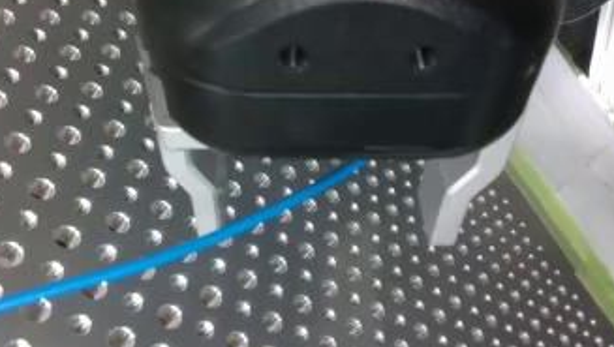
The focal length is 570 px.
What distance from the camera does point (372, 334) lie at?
0.258m

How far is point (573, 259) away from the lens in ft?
1.406

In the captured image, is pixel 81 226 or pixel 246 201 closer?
pixel 81 226

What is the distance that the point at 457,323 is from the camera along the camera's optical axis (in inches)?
11.95

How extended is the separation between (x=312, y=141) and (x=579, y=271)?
0.394 meters

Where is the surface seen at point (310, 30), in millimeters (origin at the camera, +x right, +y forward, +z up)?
(0, 75, 19)

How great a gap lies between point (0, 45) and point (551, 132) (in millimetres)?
548

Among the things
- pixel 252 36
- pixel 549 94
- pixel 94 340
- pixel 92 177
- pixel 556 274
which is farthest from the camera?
pixel 549 94

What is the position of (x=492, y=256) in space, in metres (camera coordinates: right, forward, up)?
(0.116, 0.359, -0.052)

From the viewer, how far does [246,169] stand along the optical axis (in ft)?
0.880

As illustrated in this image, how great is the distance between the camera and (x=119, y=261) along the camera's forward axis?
7.89 inches

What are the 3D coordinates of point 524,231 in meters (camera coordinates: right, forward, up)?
(0.152, 0.404, -0.041)

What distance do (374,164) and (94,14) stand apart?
17.1cm

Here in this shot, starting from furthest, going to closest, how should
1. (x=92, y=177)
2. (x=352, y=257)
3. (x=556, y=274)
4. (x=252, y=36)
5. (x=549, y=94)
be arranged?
(x=549, y=94)
(x=556, y=274)
(x=352, y=257)
(x=92, y=177)
(x=252, y=36)

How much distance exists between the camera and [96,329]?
7.16 inches

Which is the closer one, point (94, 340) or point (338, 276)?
point (94, 340)

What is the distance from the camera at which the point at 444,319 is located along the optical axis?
295 millimetres

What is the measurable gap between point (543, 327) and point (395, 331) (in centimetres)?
13.2

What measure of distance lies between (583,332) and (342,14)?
1.227ft

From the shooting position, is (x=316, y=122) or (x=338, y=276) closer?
(x=316, y=122)

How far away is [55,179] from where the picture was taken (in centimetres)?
20.3

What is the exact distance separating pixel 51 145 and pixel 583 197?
0.517 metres

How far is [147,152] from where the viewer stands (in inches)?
9.30
